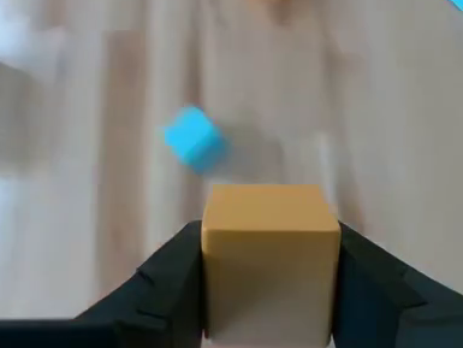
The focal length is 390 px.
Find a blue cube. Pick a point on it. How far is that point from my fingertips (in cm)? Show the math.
Where the fingertips would meet: pixel (261, 241), depth: about 11.0 cm
Blue cube: pixel (194, 139), depth: about 25.5 cm
Forward = object depth - fingertip depth = 25.5 - 11.0 = 14.5 cm
Right of the fingertips: about -3.0 cm
Down from the fingertips: about -4.2 cm
Distance = sqrt(forward^2 + right^2 + down^2) = sqrt(14.5^2 + (-3.0)^2 + (-4.2)^2) = 15.4 cm
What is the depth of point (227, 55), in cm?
29.8
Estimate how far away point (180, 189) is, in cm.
27.9
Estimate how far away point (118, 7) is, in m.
0.34
